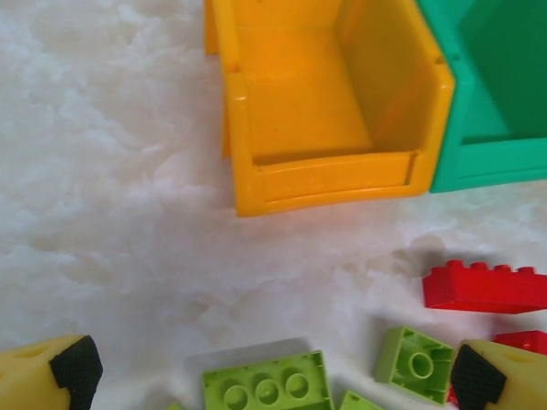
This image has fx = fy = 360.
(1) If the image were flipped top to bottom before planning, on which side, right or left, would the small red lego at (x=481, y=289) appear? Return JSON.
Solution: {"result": "right"}
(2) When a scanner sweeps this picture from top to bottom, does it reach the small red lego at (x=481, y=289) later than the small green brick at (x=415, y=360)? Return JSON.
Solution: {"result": "no"}
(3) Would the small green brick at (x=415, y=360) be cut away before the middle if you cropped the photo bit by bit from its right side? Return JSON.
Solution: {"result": "yes"}
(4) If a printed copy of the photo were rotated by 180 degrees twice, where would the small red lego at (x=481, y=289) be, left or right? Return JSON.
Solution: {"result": "right"}
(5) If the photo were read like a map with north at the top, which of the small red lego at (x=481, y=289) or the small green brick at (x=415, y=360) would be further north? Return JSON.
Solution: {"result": "the small red lego"}
